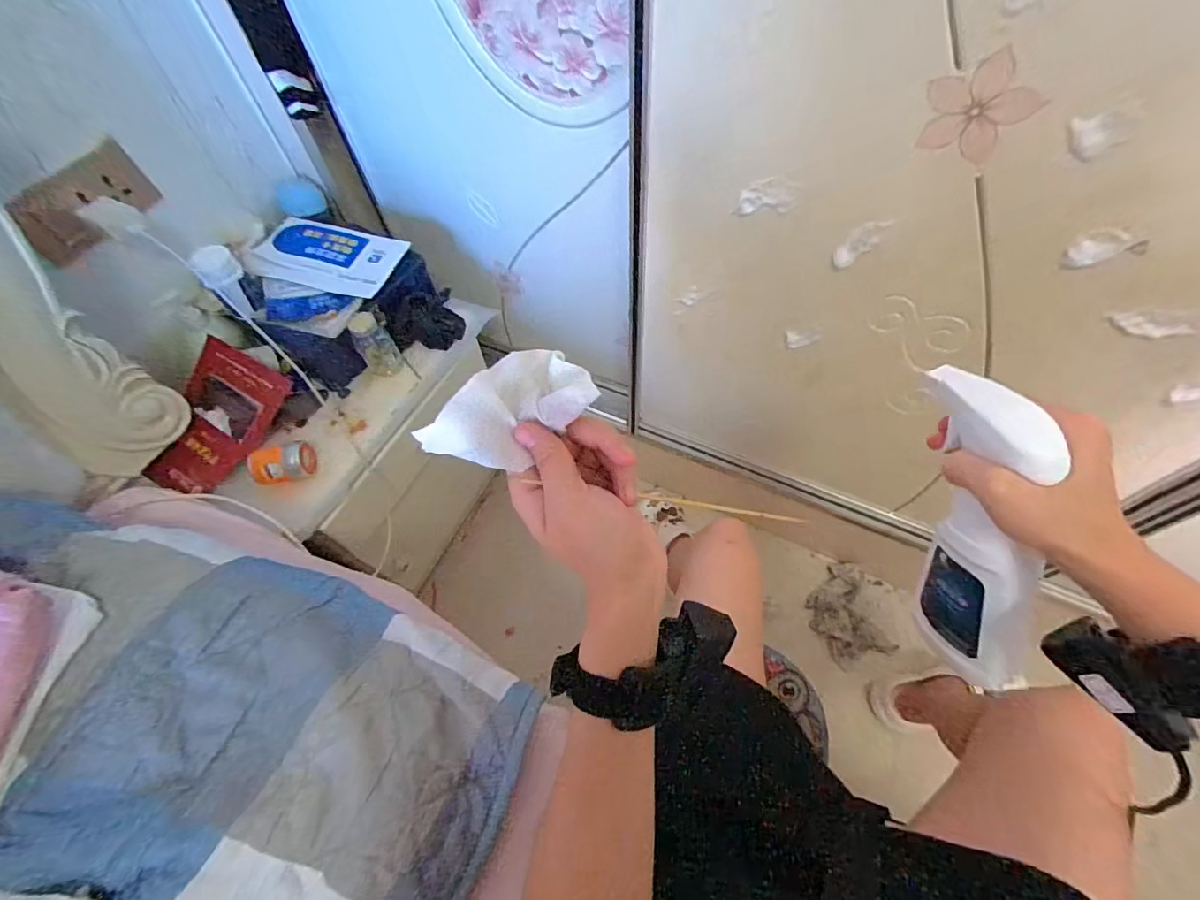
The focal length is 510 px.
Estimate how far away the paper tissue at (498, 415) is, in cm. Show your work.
Opposite edges: (454, 457), (562, 353)
Real size ≈ 8.1 cm
Size in pixels = √((562 − 454)² + (457 − 353)²) = 150 px
Depth = focal length × real size / size in pixels = 510 × 8.1 / 150 = 27.5 cm
